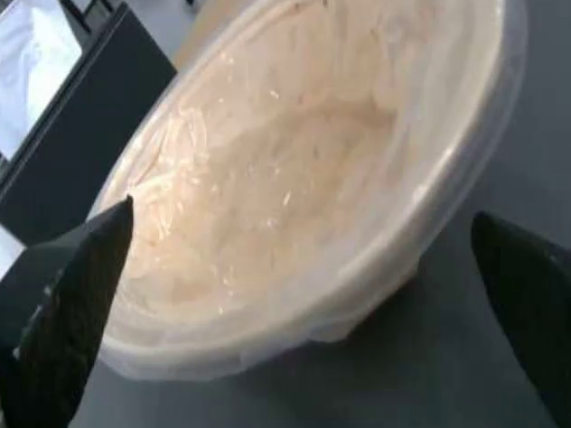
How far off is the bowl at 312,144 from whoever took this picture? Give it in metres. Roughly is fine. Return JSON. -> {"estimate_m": 0.19}
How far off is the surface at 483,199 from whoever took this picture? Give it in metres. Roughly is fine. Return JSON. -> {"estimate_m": 0.17}
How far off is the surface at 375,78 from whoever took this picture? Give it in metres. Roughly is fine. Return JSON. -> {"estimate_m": 0.17}
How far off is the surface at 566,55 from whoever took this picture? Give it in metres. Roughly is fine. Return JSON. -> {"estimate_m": 0.17}
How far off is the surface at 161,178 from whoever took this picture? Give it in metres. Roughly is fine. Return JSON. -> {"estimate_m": 0.23}
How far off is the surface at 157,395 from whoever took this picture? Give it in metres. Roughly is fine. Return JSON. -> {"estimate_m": 0.23}
